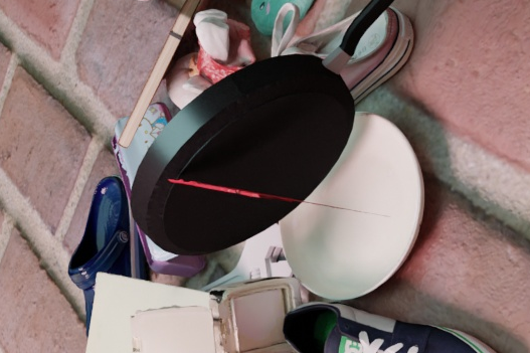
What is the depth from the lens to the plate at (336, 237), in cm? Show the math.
Edge pixels: (410, 143), (308, 289)
True size parallel to the image plane ≈ 17.4 cm
Size in pixels = √((410 − 308)² + (289 − 143)²) = 178 px
Focal length ≈ 920 px
Depth = focal length × true size ÷ size in pixels = 920 × 17.4 ÷ 178 = 89.9 cm
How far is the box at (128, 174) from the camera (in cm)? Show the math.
Edge pixels: (148, 106), (190, 277)
True size parallel to the image plane ≈ 21.1 cm
Size in pixels = √((190 − 148)² + (277 − 106)²) = 176 px
Depth = focal length × true size ÷ size in pixels = 920 × 21.1 ÷ 176 = 110.3 cm
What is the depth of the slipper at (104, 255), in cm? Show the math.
Edge pixels: (117, 176), (87, 333)
True size parallel to the image plane ≈ 20.7 cm
Size in pixels = √((117 − 87)² + (333 − 176)²) = 160 px
Depth = focal length × true size ÷ size in pixels = 920 × 20.7 ÷ 160 = 119.0 cm
